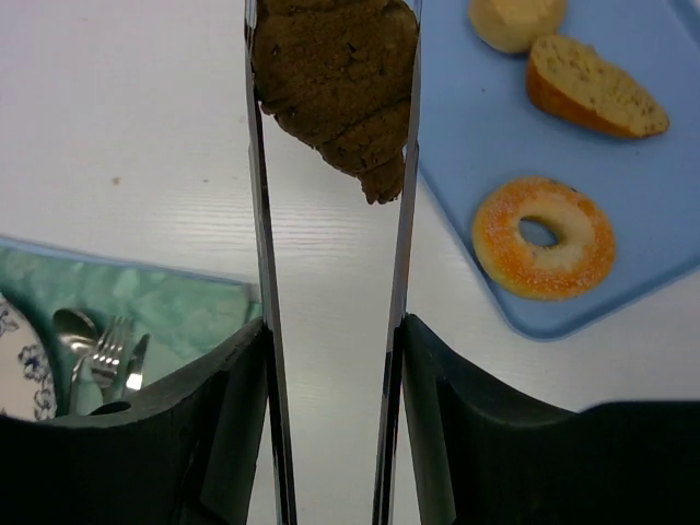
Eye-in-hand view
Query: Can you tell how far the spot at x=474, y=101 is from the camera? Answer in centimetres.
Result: 33.2
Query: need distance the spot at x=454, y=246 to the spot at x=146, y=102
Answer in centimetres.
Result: 30.5
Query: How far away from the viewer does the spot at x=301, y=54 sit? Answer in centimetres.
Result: 14.8
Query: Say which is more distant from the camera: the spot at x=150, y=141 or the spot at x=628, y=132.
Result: spot at x=150, y=141
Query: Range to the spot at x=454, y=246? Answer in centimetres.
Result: 33.9
